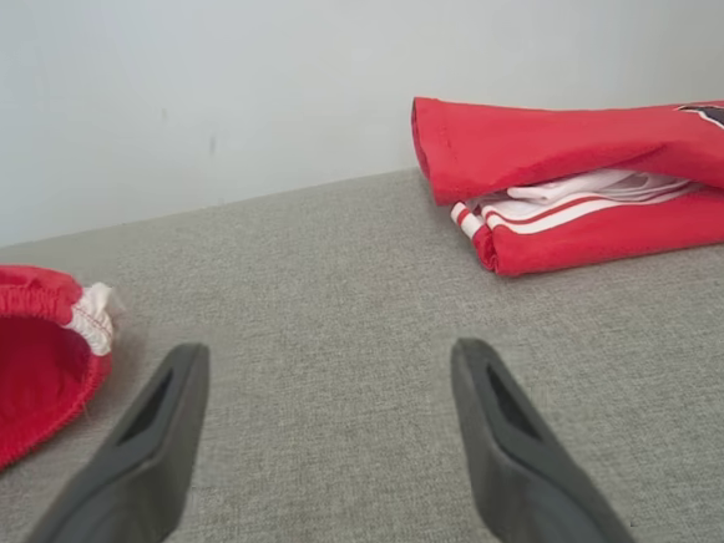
**Question:** Looking at this photo, is the surface at (x=258, y=292) or the surface at (x=314, y=120) farther from where the picture was taken?
**Answer:** Farther: the surface at (x=314, y=120)

**Question:** Camera distance of the surface at (x=46, y=305)?
**Answer:** Its depth is about 213 mm.

**Question:** If you measured straight from the surface at (x=685, y=182) to the surface at (x=258, y=292) with a ruler, what would you get?
**Answer:** That's roughly 209 mm.

